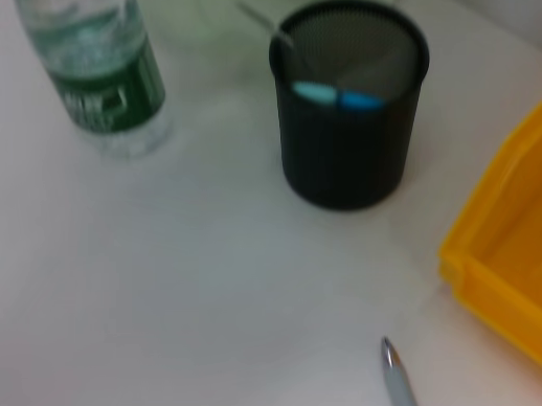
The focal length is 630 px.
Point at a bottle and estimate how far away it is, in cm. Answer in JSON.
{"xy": [77, 9], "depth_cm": 31.5}
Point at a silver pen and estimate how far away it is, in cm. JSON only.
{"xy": [403, 402], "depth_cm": 32.7}
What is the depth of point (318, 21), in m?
0.36
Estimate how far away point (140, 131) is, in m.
0.39
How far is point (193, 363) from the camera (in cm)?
33.8
